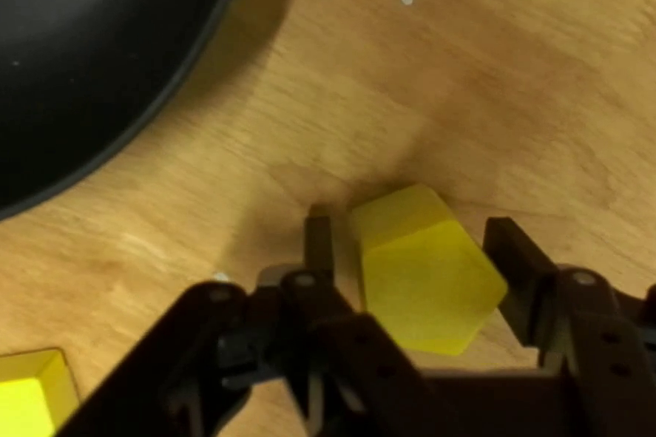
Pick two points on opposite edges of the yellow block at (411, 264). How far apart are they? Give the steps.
Real size: about 5.2 cm
Edge pixels: (362, 203), (473, 340)
Size in pixels = sqrt((473 - 362)^2 + (340 - 203)^2) = 176 px
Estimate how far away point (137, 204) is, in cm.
17.4
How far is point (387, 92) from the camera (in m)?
0.166
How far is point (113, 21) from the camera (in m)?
0.151
